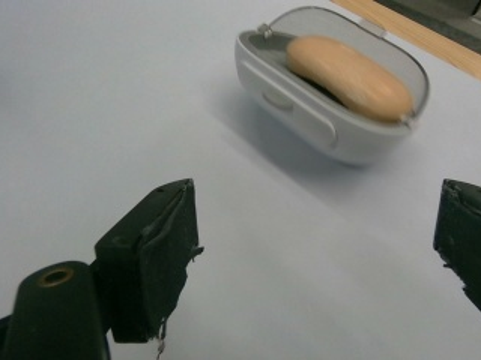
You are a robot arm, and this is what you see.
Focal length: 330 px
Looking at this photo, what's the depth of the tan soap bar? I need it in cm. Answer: 19.1 cm
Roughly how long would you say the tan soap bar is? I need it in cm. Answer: 8.2 cm
